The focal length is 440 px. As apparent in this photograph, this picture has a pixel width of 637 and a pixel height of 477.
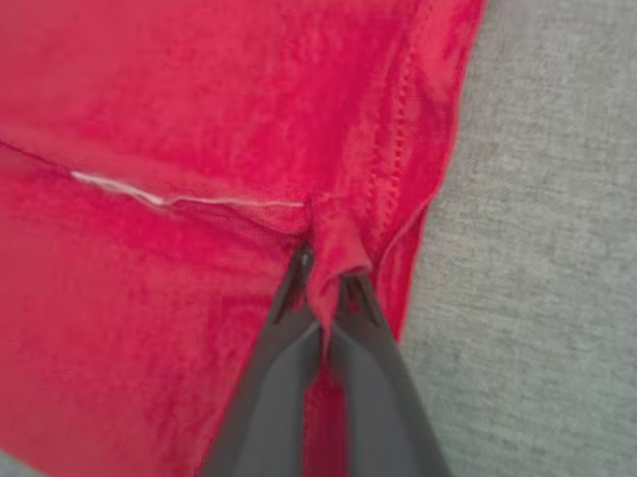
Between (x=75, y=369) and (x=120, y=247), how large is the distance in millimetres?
32

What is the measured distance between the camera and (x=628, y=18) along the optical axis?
104mm

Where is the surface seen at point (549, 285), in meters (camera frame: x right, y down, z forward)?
(0.049, 0.010, 0.095)

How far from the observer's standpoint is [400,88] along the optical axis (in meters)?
0.102

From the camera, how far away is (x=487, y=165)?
4.01 inches

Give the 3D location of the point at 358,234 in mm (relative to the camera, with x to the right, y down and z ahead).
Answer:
(9, -1, 96)

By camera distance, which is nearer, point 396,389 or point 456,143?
point 396,389

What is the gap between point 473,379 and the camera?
3.74 inches

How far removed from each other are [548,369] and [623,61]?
74mm

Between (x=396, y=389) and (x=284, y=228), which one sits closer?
(x=396, y=389)

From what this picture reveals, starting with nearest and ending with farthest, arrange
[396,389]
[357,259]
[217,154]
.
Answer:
[396,389], [357,259], [217,154]

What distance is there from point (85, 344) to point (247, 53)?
8.7 centimetres

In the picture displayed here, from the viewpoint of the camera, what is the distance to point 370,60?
0.352 feet

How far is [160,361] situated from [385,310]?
55mm

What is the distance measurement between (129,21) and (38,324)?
9.1cm

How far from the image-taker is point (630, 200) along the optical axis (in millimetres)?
96

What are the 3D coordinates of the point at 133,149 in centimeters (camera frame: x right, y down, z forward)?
(-5.0, -2.4, 11.6)

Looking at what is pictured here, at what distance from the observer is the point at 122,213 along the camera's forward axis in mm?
115

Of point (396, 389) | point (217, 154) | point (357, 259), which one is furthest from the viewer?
point (217, 154)

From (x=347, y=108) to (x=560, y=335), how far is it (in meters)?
0.069

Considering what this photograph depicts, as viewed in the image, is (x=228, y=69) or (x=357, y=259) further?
(x=228, y=69)

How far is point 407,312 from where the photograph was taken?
10.0cm

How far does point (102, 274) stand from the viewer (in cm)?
11.3
